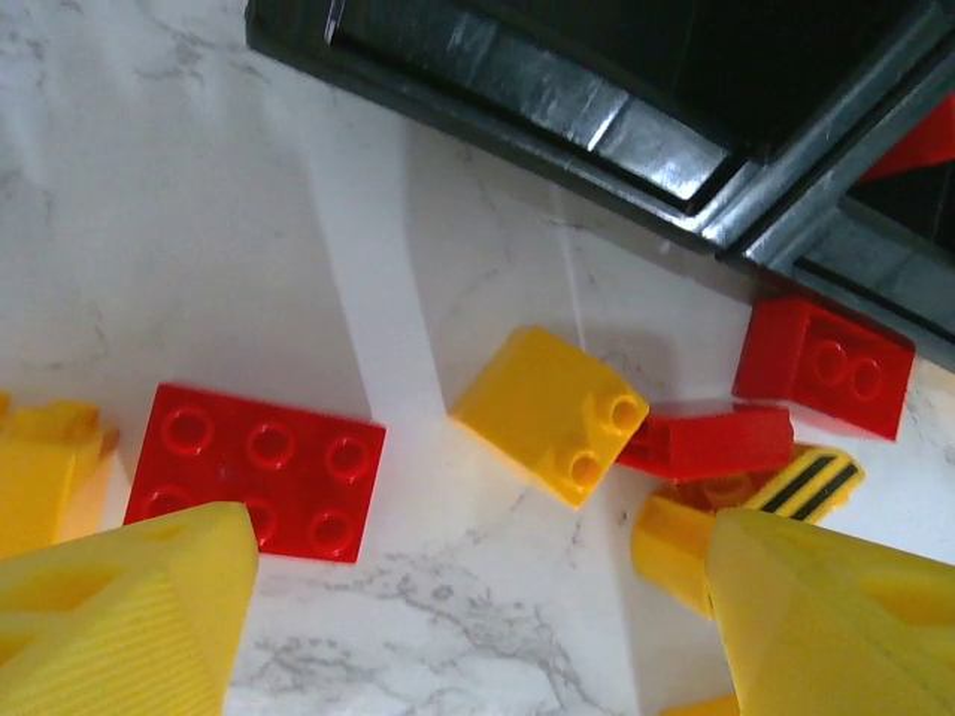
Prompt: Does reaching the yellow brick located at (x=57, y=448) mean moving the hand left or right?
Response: left

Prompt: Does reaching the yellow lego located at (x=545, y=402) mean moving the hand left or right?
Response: right

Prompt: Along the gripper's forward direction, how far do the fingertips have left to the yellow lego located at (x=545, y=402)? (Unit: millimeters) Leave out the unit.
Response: 48

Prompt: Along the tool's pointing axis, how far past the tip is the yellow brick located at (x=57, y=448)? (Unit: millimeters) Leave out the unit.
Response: 10

